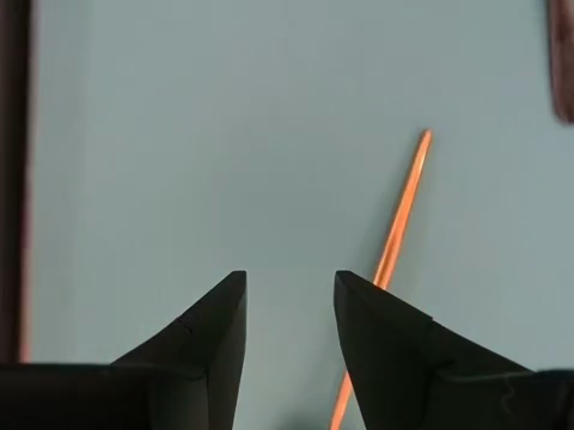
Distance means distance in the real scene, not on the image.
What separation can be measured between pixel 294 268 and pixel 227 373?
4.76 inches

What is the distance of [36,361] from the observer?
19.6 centimetres

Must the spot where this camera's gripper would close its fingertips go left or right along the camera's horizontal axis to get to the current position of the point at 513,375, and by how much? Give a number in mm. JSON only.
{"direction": "right", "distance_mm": 25}

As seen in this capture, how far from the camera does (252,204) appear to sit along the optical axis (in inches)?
7.41

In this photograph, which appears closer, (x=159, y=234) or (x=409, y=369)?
(x=409, y=369)

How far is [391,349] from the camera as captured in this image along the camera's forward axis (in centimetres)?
7.3

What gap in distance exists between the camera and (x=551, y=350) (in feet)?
0.665

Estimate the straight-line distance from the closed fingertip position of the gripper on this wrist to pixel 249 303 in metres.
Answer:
0.091

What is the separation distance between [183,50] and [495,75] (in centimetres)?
14.4

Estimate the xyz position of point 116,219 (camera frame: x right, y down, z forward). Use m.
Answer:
(-0.085, 0.002, 0.187)

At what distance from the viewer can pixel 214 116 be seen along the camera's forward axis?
0.597 feet

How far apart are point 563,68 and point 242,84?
0.145 meters

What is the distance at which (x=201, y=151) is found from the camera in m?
0.184

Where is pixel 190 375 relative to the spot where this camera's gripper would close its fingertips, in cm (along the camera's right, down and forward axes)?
(-1.3, 0.1, -6.1)

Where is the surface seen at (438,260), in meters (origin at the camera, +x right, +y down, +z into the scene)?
(0.073, 0.023, 0.195)

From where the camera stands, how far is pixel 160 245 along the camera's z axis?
0.189 metres

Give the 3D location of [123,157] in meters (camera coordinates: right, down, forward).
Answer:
(-0.080, -0.028, 0.183)

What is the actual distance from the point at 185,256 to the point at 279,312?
0.180ft

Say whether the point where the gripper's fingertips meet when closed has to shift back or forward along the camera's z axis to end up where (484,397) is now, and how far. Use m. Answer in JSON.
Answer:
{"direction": "back", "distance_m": 0.061}

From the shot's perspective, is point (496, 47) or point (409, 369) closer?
point (409, 369)

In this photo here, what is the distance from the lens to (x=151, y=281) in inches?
7.54

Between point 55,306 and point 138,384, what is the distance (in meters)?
0.194

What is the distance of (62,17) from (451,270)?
22.2 cm

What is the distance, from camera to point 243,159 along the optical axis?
0.185 m

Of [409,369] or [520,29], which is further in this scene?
[520,29]
